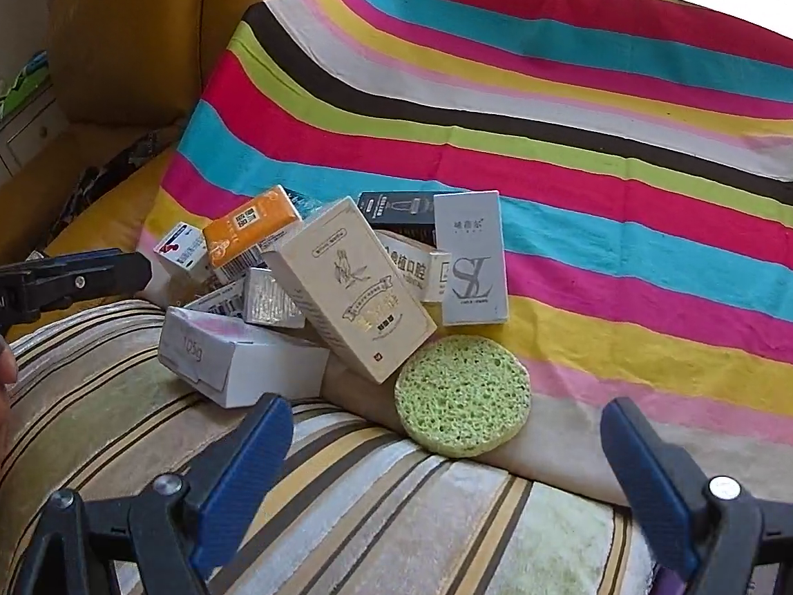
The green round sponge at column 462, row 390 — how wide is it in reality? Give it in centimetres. I'd put it at 7.8 cm.
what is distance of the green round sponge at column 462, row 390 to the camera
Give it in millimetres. The green round sponge at column 462, row 390 sits about 240 mm away.
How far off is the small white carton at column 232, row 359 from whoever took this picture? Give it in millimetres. Somewhere near 183 mm.
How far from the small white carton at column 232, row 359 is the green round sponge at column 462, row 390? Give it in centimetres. Around 12.8 cm, point to point.
